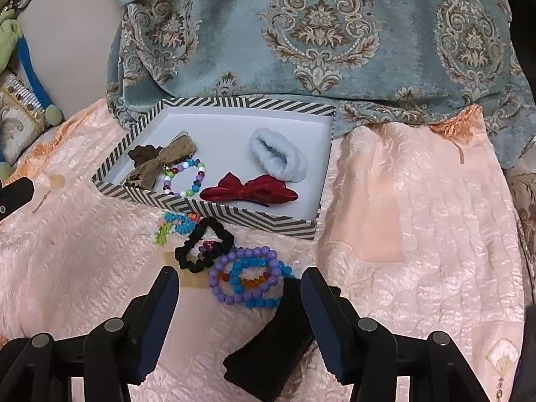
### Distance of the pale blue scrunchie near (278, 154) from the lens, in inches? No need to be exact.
About 13 inches.

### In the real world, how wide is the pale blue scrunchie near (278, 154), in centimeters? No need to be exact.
About 5 centimeters.

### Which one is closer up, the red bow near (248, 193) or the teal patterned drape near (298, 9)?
It's the red bow.

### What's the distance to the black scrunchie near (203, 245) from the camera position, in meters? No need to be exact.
The black scrunchie near (203, 245) sits about 0.28 meters away.

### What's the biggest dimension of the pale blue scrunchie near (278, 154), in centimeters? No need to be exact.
I'd put the pale blue scrunchie near (278, 154) at 9 centimeters.

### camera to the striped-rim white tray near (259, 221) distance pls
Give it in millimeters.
Its depth is about 281 millimeters.

